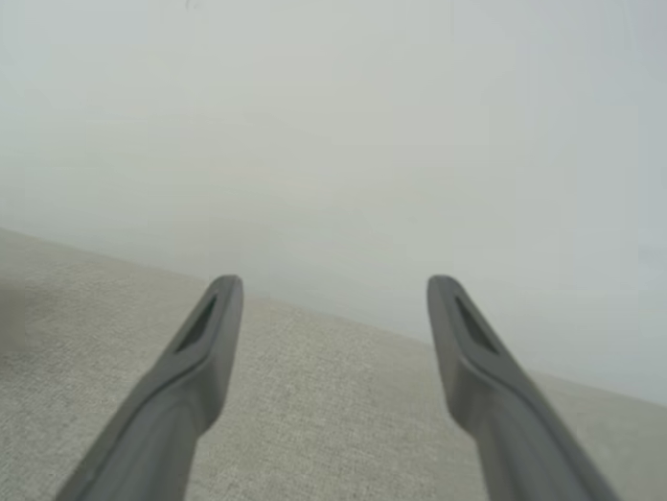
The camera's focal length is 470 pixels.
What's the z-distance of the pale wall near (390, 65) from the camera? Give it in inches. Depth: 19.8 in.
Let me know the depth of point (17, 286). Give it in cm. 37.8 cm, roughly.
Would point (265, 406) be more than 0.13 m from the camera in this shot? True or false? True
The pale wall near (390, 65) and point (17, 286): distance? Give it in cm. 41.1 cm
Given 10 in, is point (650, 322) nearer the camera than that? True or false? False
